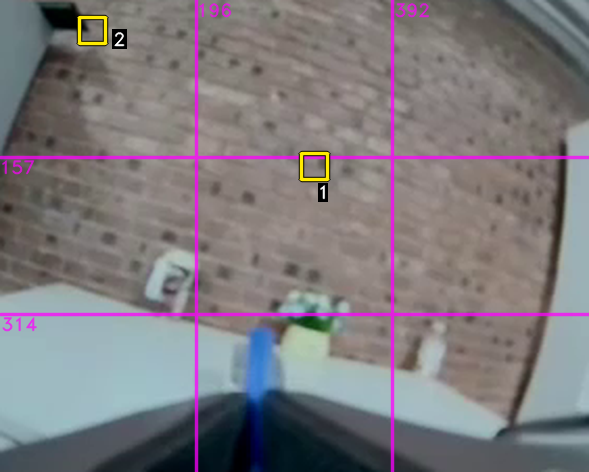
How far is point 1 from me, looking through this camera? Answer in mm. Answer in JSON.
{"value_mm": 962}
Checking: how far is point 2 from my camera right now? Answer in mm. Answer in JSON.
{"value_mm": 799}
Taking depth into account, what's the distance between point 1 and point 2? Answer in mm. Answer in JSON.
{"value_mm": 869}
